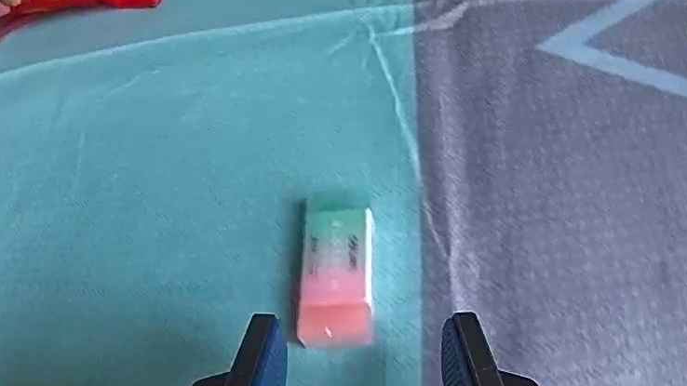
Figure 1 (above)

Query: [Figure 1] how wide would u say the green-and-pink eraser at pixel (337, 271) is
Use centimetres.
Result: 2.0
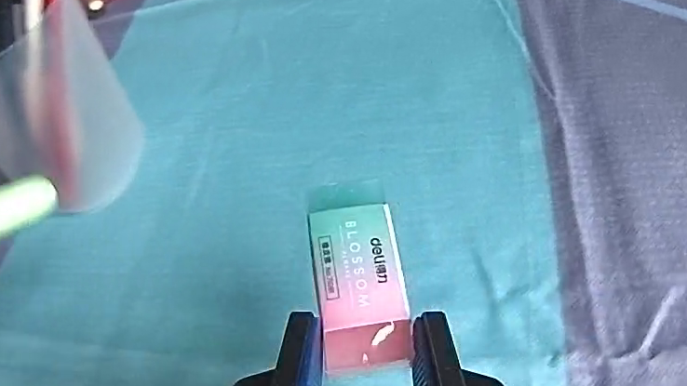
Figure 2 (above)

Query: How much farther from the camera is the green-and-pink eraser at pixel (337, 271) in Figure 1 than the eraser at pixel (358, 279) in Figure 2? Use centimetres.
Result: 3.2
